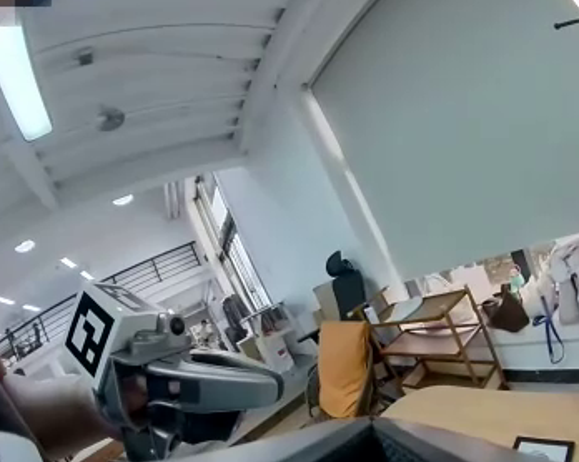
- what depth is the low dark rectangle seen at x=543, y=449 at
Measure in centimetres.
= 22.4
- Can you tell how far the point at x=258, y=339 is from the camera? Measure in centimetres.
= 281.9
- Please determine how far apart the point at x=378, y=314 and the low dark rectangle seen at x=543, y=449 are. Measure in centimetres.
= 127.2
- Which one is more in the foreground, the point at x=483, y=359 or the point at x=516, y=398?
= point at x=516, y=398
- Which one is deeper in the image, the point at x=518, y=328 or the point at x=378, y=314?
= point at x=378, y=314
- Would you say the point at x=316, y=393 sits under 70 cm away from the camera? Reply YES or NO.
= NO
